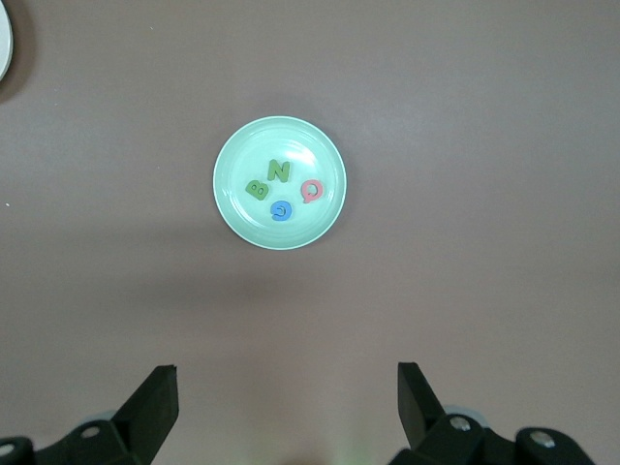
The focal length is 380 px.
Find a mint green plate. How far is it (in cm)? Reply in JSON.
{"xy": [278, 173], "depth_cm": 57.6}
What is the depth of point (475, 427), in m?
0.10
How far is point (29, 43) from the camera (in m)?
0.54
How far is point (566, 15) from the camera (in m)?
0.55
